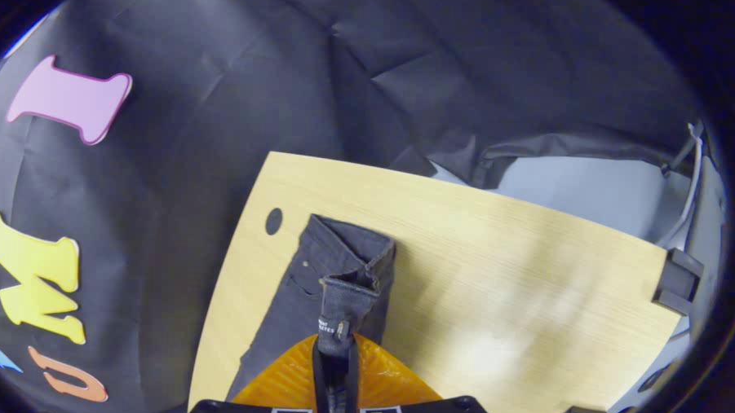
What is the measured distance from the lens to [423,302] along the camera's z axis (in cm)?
25.7

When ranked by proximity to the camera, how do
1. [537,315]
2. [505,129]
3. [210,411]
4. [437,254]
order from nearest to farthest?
[210,411] → [537,315] → [437,254] → [505,129]

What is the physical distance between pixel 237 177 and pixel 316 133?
226mm

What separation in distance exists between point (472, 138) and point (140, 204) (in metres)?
1.06

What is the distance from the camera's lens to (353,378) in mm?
83

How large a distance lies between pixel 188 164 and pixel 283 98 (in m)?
0.27

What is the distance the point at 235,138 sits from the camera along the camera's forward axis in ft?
1.68

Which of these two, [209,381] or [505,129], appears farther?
[505,129]

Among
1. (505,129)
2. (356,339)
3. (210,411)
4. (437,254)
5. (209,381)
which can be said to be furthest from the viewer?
(505,129)

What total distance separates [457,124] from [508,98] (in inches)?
8.90

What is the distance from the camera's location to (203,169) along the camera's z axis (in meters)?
0.48

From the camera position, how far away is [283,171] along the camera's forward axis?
19.98 inches

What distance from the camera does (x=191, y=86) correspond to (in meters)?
0.40

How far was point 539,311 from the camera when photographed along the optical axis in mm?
180

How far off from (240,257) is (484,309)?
1.627 feet

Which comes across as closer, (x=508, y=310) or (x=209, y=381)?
(x=508, y=310)

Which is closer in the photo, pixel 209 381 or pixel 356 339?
pixel 356 339

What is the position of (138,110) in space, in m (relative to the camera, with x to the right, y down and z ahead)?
(-0.431, -0.233, 0.331)

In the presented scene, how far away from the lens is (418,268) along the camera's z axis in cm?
27.6

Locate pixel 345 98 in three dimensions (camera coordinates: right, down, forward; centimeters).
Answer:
(-5.0, -33.3, 65.2)

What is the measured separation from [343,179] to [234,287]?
369 mm

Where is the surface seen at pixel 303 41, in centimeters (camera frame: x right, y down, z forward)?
(-13.5, -45.6, 50.2)

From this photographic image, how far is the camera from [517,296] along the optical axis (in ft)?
0.66
